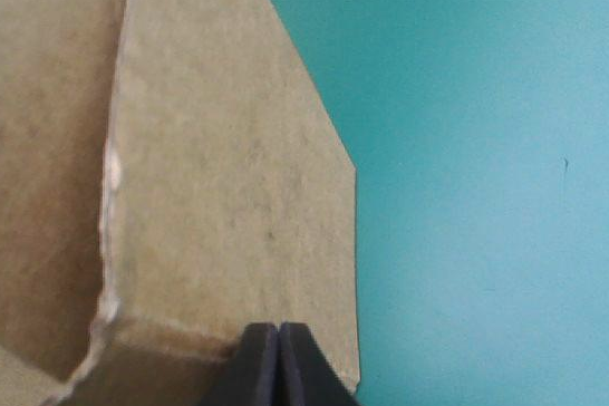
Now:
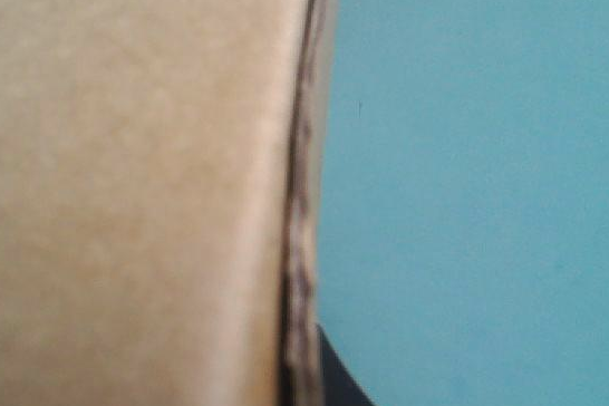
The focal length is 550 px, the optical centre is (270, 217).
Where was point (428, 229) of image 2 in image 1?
out of view
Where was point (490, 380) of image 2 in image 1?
out of view
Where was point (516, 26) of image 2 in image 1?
out of view
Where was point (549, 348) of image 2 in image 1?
out of view
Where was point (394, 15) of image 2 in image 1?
[605, 27]
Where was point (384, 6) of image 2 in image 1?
[588, 16]
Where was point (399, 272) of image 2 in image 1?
out of view
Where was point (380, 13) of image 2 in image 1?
[582, 27]
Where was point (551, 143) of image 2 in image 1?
out of view
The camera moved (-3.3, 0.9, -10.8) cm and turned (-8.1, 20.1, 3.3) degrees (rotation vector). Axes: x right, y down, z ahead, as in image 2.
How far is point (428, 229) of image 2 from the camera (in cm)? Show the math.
Match in image 1: out of view, so can't triangulate
Estimated depth ≈ 36.1 cm
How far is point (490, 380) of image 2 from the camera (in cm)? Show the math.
Match in image 1: out of view, so can't triangulate
Estimated depth ≈ 34.4 cm
